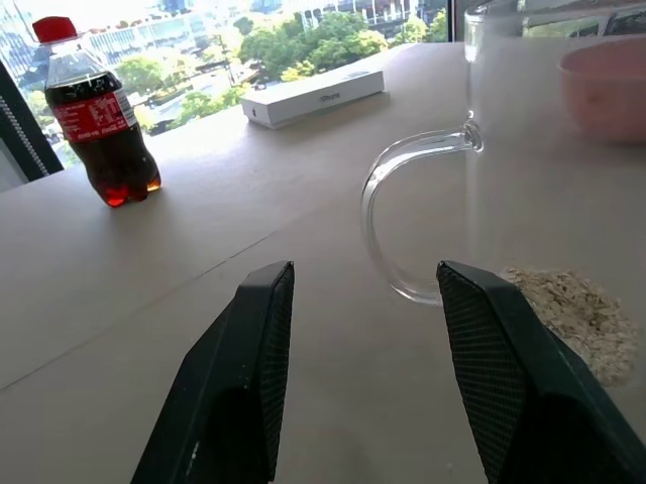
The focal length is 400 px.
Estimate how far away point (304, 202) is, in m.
0.301
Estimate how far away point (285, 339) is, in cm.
8.2
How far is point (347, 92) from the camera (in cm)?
52.9
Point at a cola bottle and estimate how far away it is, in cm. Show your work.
Pixel: (86, 98)
Edge pixels: (61, 125), (124, 92)
Apparent span = √((124 − 61)² + (125 − 92)²) = 71 px
Actual span ≈ 5.8 cm
Distance = focal length × actual span ÷ apparent span = 400 × 5.8 ÷ 71 = 32.7 cm
